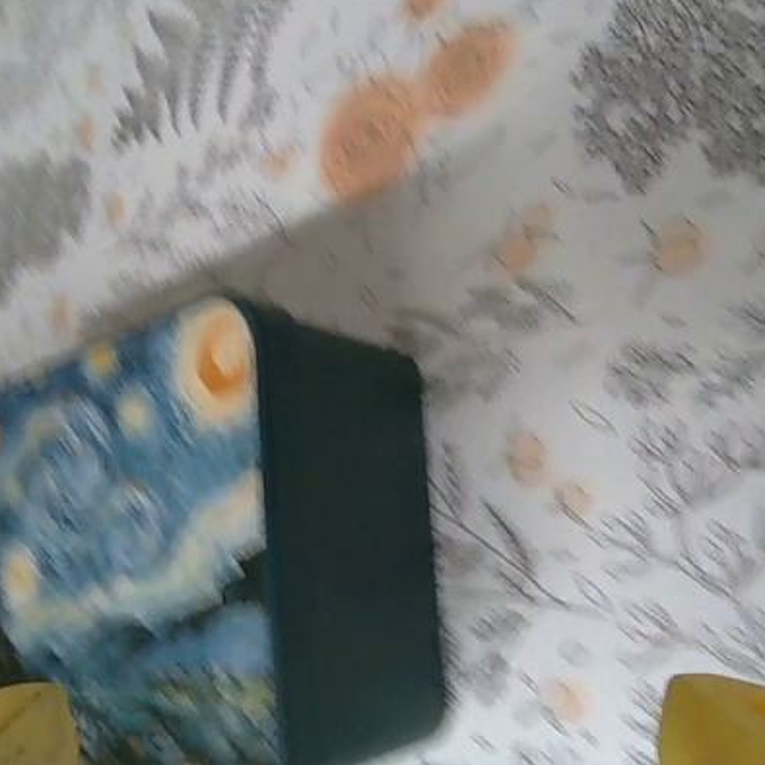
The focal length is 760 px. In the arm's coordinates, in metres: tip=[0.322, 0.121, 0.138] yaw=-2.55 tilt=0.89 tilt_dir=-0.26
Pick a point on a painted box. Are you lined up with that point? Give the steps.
Painted box: at (185, 513)
Going straight down, the gripper lands at: (680, 635)
Error right in the image ~ -0.096 m
Error up in the image ~ 0.032 m
Image right, in the arm's axes = (cos(yaw), sin(yaw)) = (cos(-2.55), sin(-2.55)) = (-0.830, -0.558)
Image up, in the arm's axes = (-sin(yaw), cos(yaw)) = (0.558, -0.830)
Move = error right * image right + error up * image up = -0.096 * (-0.830, -0.558) + 0.032 * (0.558, -0.830) = (0.098, 0.027) m
Goal = tip + move = (0.322, 0.121) + (0.098, 0.027) = (0.420, 0.148) m
Distance to move = sqrt(0.098**2 + 0.027**2) = 0.102 m
Lined up (within 0.02 m)? 0.102 >= 0.02, so no
